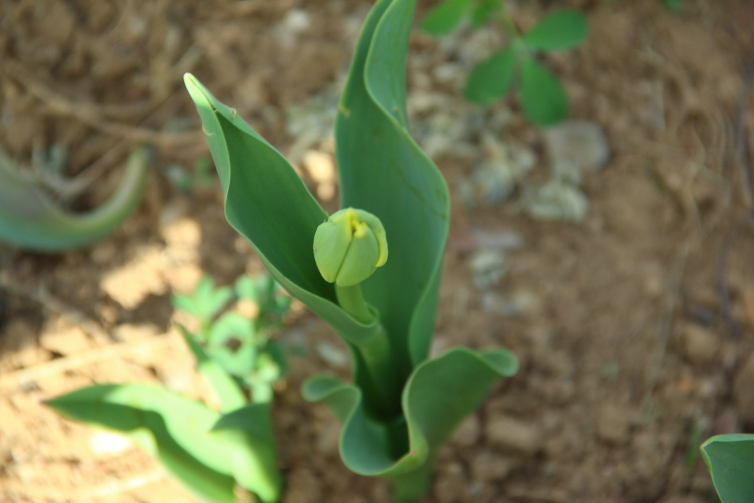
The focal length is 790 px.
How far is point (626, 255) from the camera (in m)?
0.412
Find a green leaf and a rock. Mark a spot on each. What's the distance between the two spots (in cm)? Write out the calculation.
Green leaf: pixel (270, 209), depth ~ 26.7 cm
Rock: pixel (496, 173), depth ~ 43.0 cm
Difference across the image ~ 10.5 cm
Depth difference = 43.0 - 26.7 = 16.3 cm
Distance = sqrt(difference across the image**2 + depth difference**2) = sqrt(10.5**2 + 16.3**2) = 19.4 cm
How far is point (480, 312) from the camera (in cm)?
40.2
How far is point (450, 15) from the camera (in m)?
0.402
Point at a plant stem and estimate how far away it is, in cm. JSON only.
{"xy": [374, 358], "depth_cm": 29.1}
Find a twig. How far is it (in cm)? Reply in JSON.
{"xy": [94, 115], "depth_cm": 46.6}
